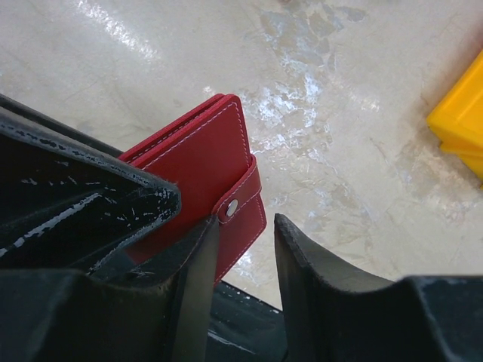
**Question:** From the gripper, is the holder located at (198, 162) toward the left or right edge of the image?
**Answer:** left

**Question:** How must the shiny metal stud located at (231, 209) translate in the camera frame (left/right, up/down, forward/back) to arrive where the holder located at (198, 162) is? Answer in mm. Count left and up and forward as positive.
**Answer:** 12, 21, -26

